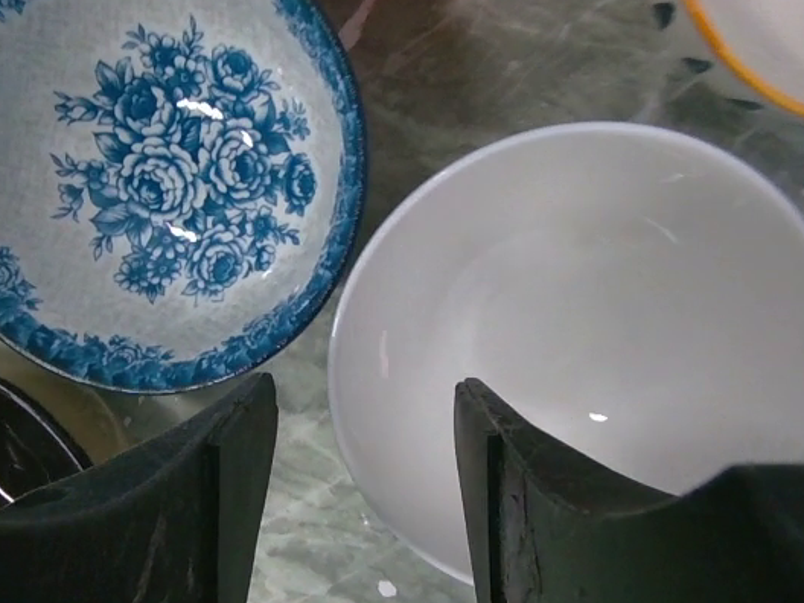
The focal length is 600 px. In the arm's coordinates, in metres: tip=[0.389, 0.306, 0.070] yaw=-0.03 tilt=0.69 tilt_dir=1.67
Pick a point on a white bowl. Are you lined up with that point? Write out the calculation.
White bowl: pixel (763, 25)
Spot straight below the gripper: (375, 381)
Gap right in the image ~ 0.106 m
Gap up in the image ~ 0.094 m
Image right, in the arm's axes = (cos(yaw), sin(yaw)) = (cos(-0.03), sin(-0.03)) = (1.000, -0.030)
Image up, in the arm's axes = (-sin(yaw), cos(yaw)) = (0.030, 1.000)
Move = gap right * image right + gap up * image up = 0.106 * (1.000, -0.030) + 0.094 * (0.030, 1.000) = (0.109, 0.091) m
Target = tip + move = (0.389, 0.306) + (0.109, 0.091) = (0.498, 0.397) m
Length of the move = sqrt(0.109**2 + 0.091**2) = 0.142 m
Lined up (within 0.02 m)? 0.142 >= 0.02, so no
